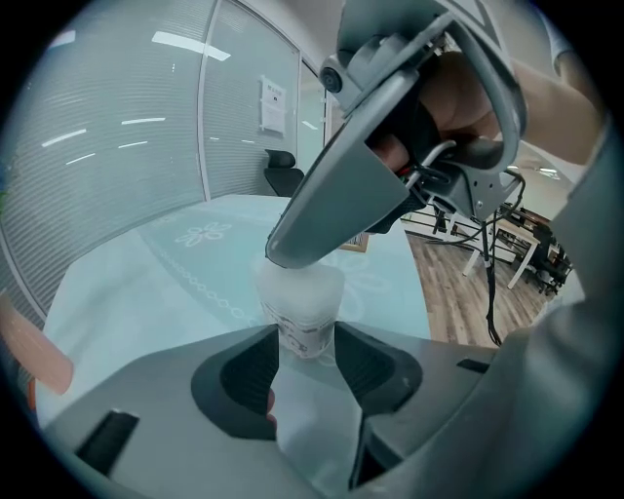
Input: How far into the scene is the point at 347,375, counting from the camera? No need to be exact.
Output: Close to 0.09 m.
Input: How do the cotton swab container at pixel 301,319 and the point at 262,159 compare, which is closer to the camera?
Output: The cotton swab container at pixel 301,319, by the look of it.
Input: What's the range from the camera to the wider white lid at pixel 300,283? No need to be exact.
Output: Close to 0.11 m.
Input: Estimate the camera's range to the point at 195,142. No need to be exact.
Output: Roughly 0.58 m.
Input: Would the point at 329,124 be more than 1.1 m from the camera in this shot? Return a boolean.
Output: true
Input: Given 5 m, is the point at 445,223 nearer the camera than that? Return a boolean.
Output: true
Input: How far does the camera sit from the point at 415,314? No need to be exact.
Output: Estimated at 0.15 m.
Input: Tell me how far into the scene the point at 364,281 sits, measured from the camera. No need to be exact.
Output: Depth: 0.21 m.
